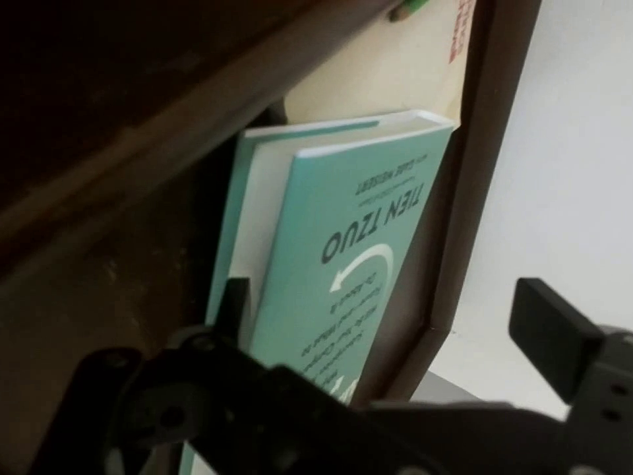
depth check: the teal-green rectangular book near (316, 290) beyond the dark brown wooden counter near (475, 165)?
no

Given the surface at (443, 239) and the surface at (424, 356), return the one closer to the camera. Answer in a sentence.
Depth-wise, of the surface at (443, 239) and the surface at (424, 356), the nearer is the surface at (443, 239).

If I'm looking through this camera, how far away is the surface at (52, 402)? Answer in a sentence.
From the lens, the surface at (52, 402) is about 5.4 inches away.

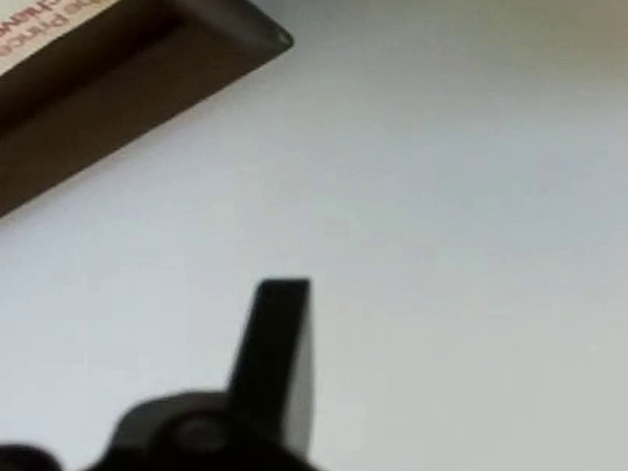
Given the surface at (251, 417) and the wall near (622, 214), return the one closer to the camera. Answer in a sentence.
Depth-wise, of the surface at (251, 417) and the wall near (622, 214), the nearer is the surface at (251, 417).

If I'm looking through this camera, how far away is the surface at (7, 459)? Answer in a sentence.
From the lens, the surface at (7, 459) is about 4.4 inches away.

